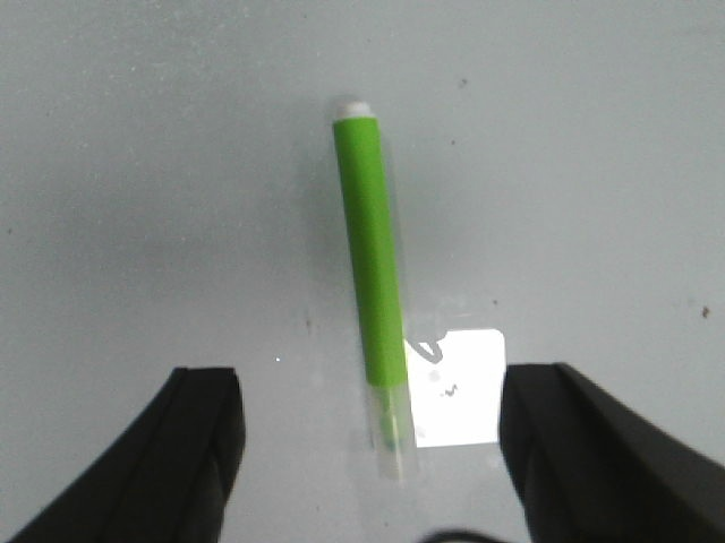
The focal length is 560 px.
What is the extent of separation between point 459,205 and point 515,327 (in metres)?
0.052

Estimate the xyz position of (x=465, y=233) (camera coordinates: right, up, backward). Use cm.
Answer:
(4.0, 0.9, -21.1)

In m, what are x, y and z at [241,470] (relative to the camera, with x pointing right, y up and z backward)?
(-0.045, -0.081, -0.214)

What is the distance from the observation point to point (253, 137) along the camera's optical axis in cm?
20.5

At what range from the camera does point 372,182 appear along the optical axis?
19.6 centimetres

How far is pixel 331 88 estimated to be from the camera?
20.5cm

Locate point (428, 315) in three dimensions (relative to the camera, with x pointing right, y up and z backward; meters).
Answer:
(0.027, -0.022, -0.213)

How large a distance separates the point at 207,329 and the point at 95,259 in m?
0.048

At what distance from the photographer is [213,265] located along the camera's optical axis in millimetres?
208

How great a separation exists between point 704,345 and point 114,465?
0.715 ft

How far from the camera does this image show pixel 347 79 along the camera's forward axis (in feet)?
0.673

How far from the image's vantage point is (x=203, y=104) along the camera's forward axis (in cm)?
20.3

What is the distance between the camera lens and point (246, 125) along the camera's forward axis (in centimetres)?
20.4

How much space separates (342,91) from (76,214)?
0.350 feet

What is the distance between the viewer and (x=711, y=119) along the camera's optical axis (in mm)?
212

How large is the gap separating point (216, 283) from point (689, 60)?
0.640 feet

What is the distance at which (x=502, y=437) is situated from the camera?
4.37 inches

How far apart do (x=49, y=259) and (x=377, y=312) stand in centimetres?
12.1
